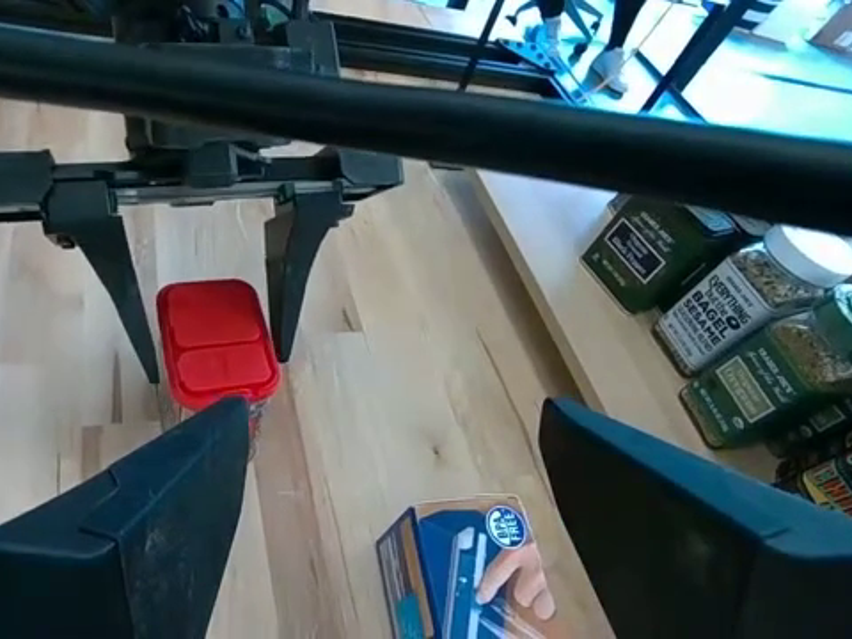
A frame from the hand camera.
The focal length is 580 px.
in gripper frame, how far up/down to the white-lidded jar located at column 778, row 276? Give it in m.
down: 0.031 m

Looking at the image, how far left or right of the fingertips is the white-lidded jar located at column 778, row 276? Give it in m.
right: 0.231 m

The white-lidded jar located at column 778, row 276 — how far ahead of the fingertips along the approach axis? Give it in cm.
21.1 cm

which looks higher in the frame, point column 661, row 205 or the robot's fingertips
point column 661, row 205

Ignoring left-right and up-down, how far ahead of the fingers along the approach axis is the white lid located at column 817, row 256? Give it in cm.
20.1 cm

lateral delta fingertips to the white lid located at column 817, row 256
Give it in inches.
right: 9.5 in

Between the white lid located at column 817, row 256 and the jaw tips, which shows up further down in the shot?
the jaw tips

